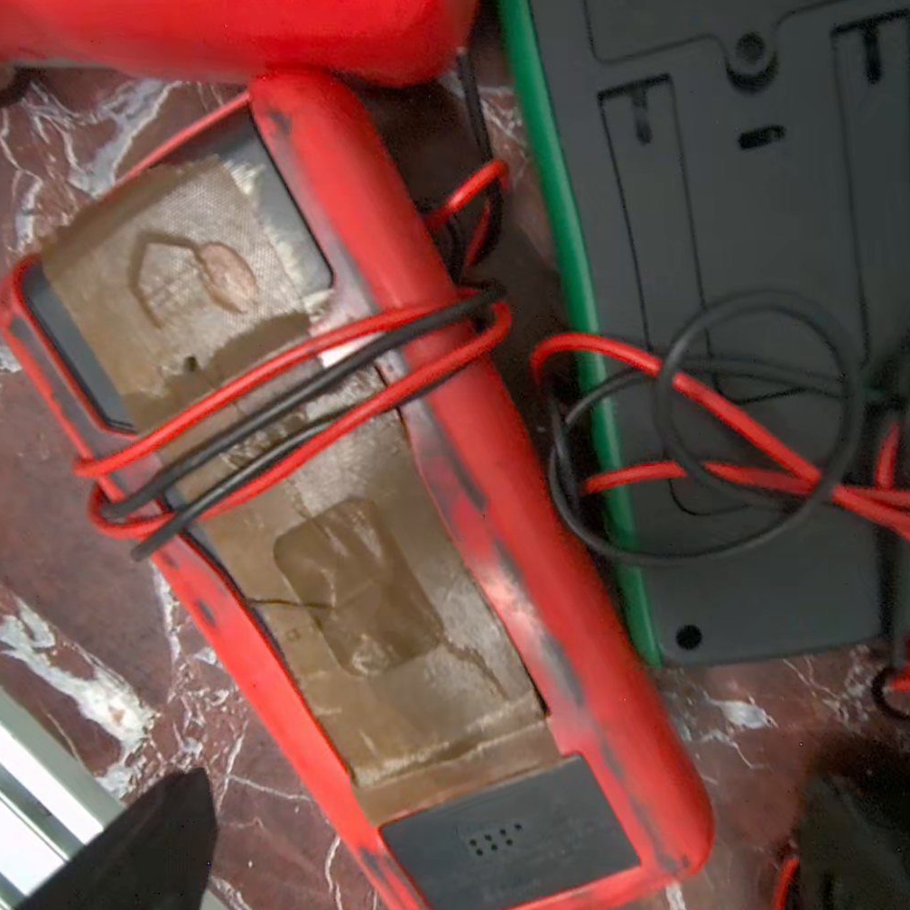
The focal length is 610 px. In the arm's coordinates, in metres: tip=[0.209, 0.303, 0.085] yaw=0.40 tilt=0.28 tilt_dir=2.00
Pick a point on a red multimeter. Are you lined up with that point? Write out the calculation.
Red multimeter: pixel (398, 605)
Going straight down, the gripper lands at: (500, 676)
Error right in the image: about -0.021 m
Error up in the image: about 0.014 m
Image right, in the arm's axes = (cos(yaw), sin(yaw)) = (cos(0.40), sin(0.40)) = (0.921, 0.389)
Image up, in the arm's axes = (-sin(yaw), cos(yaw)) = (-0.389, 0.921)
Move = error right * image right + error up * image up = -0.021 * (0.921, 0.389) + 0.014 * (-0.389, 0.921) = (-0.025, 0.005) m
New position = tip + move = (0.209, 0.303) + (-0.025, 0.005) = (0.184, 0.308) m
Length of the move = sqrt((-0.025)^2 + 0.005^2) = 0.025 m
Lined up (within 0.02 m)? 0.025 >= 0.02, so no
